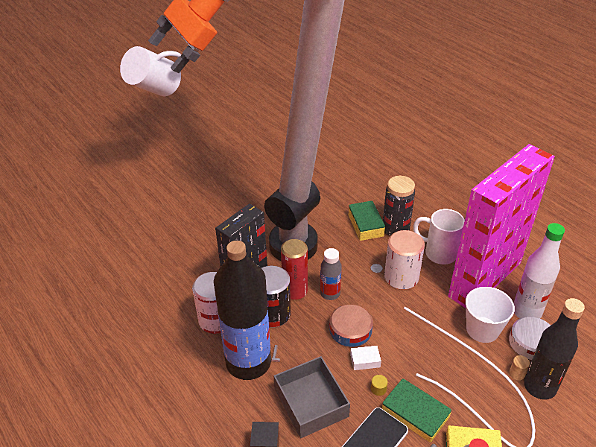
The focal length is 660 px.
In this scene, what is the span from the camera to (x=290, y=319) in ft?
4.417

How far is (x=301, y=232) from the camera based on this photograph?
1429 millimetres

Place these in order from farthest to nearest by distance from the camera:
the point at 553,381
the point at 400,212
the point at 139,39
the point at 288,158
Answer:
the point at 139,39
the point at 400,212
the point at 288,158
the point at 553,381

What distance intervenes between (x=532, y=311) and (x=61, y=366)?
92.5 centimetres

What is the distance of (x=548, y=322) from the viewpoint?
133.3 centimetres

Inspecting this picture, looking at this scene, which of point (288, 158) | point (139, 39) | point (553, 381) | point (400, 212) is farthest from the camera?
point (139, 39)

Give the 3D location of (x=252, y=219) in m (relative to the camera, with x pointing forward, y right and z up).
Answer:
(1.283, -0.089, 0.008)

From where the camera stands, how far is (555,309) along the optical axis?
53.44 inches

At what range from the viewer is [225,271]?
1081 mm

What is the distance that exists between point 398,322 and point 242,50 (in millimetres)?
1182

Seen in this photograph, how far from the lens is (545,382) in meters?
1.171

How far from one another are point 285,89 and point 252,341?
101.5 cm

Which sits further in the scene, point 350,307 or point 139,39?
point 139,39

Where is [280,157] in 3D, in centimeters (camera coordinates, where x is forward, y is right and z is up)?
(173.8, -4.6, 17.3)

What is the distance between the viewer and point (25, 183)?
5.488ft

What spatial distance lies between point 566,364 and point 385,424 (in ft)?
1.073

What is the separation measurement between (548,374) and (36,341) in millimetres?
971

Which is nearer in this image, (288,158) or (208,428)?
(208,428)

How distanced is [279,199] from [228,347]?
1.074 ft

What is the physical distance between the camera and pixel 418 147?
5.787ft

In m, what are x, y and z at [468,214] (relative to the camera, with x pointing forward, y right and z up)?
(1.219, 0.315, 0.017)

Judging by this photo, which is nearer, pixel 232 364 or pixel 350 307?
pixel 232 364

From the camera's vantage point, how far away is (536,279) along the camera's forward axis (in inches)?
49.43
